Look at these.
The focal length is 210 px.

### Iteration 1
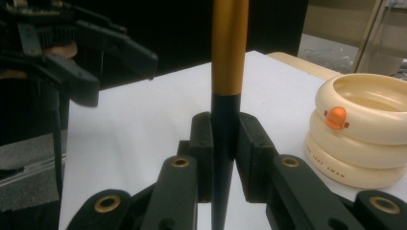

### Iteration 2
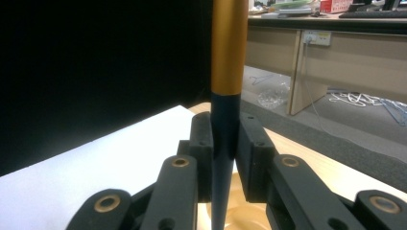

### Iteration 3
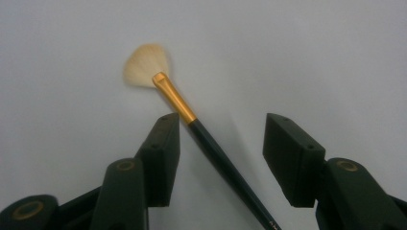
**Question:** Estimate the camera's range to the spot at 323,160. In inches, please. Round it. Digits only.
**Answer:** 3

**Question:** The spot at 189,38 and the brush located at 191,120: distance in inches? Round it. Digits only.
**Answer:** 2

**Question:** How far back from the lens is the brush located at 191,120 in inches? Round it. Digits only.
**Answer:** 5

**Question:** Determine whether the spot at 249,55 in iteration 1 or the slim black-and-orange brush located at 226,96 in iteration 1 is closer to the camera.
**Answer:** slim black-and-orange brush located at 226,96 in iteration 1

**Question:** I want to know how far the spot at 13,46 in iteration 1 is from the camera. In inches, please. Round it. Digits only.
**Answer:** 6

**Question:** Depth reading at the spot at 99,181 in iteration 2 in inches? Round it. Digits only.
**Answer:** 14

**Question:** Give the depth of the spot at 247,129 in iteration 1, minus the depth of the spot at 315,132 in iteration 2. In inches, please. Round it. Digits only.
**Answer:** -57

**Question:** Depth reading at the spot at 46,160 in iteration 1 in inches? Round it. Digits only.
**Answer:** 49

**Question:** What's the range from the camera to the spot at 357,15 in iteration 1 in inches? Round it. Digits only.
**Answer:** 54

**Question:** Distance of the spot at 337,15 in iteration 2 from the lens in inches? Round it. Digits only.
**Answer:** 51

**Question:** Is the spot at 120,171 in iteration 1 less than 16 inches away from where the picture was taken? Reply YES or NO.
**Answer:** YES

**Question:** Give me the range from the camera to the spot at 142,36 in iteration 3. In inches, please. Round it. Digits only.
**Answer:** 5

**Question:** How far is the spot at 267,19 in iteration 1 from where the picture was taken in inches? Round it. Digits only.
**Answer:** 45

